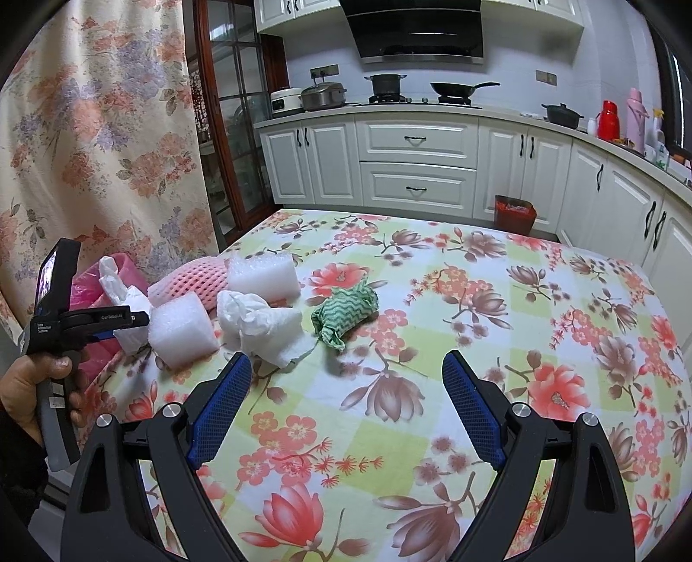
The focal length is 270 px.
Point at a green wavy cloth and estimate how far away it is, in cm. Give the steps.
Pixel: (346, 310)
Edge pixels: (330, 296), (359, 324)
Size in the image = √((359 - 330)² + (324 - 296)²) = 40 px
Physical size ≈ 4.2 cm
Depth = focal length × physical size / size in the image = 270 × 4.2 / 40 = 28.4 cm
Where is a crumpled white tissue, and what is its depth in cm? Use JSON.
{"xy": [258, 322], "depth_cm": 22.4}
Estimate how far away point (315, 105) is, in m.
1.549
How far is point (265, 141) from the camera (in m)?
1.719
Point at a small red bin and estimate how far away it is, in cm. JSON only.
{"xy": [515, 212], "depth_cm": 118.7}
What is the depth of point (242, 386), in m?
0.101
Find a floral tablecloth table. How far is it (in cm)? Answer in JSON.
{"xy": [476, 345], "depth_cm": 24.0}
